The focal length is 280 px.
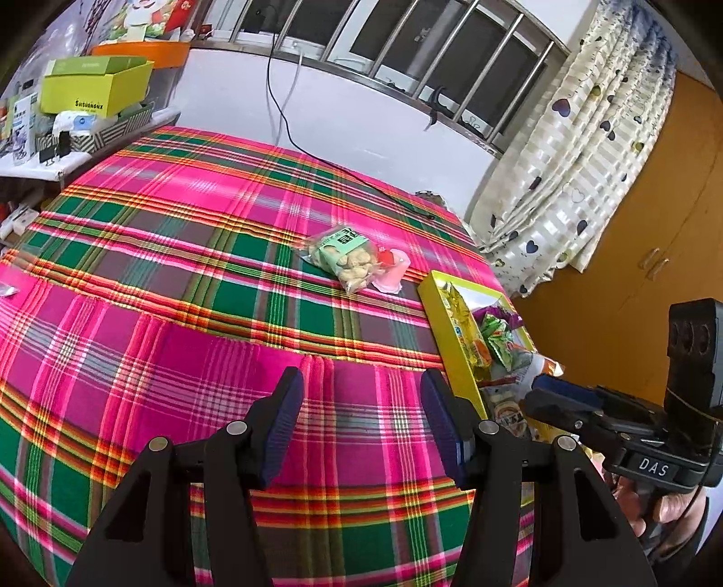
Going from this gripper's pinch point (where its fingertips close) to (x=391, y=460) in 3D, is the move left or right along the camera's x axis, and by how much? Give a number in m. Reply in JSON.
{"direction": "right", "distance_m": 0.025}

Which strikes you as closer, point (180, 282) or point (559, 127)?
point (180, 282)

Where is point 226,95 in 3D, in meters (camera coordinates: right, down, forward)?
(-0.377, -0.589, 0.552)

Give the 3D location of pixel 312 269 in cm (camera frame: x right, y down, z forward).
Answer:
(-5.0, -3.6, 29.5)

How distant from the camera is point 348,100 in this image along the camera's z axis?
2.024ft

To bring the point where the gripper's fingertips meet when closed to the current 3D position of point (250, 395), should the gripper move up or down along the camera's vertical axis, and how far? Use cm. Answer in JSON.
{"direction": "down", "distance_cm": 3.0}

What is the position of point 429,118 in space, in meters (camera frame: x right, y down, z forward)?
(0.204, -0.538, 0.659)

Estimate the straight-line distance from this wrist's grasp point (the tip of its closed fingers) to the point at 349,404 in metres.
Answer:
0.089

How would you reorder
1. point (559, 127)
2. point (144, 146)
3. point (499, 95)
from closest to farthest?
point (144, 146), point (559, 127), point (499, 95)

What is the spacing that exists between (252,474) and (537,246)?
41.30 inches

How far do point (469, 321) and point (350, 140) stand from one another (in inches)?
25.50

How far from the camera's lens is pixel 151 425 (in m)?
0.128

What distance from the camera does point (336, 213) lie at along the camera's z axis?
0.400m

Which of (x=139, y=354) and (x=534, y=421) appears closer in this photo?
(x=139, y=354)

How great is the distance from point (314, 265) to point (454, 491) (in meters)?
0.263

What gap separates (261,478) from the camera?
2.43 inches

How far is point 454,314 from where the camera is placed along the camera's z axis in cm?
30.6

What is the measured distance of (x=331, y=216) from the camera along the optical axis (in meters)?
0.390

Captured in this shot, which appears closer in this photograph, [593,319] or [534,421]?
[534,421]

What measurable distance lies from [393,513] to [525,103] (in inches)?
42.68

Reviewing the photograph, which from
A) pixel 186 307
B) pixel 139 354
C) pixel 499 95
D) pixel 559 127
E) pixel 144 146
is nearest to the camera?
pixel 139 354

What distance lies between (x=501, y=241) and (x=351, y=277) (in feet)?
2.544

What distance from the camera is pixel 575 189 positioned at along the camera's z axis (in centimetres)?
65.8

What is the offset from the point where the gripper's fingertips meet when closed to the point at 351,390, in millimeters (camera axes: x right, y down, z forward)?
(-6, 35, 85)

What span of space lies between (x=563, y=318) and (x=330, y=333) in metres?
1.026

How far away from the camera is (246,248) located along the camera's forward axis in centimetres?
27.2

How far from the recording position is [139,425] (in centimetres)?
12.3
